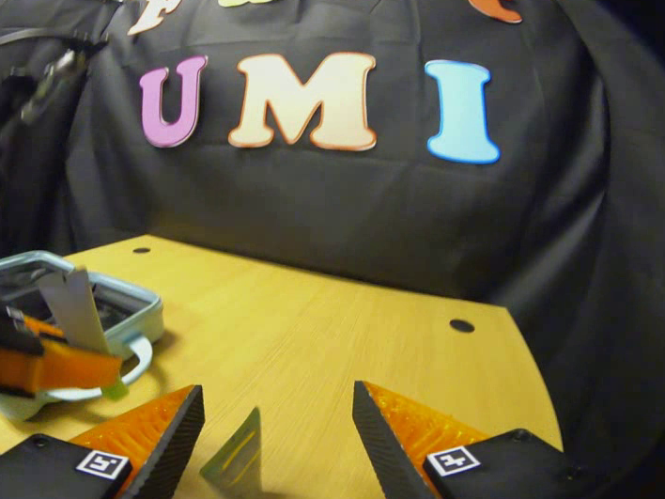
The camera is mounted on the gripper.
Input: the depth at the spot at (232,61), in mm? Roughly is fine.
Output: Measured from the camera, the spot at (232,61) is 649 mm away.
Input: Please give distance of the spot at (232,61) from the spot at (132,379). [mm] Roughly is fine.
Output: A string stretched from the spot at (232,61) to the spot at (132,379) would measure 861 mm.
Input: how far the spot at (409,394) from the spot at (217,247)
[mm] Roughly is fine.
Output: The straight-line distance between the spot at (409,394) and the spot at (217,247) is 678 mm.
Input: Which of the spot at (382,215) and the spot at (217,247) is the camera farther from?
Output: In terms of distance to the camera, between the spot at (382,215) and the spot at (217,247) the larger belongs to the spot at (217,247).
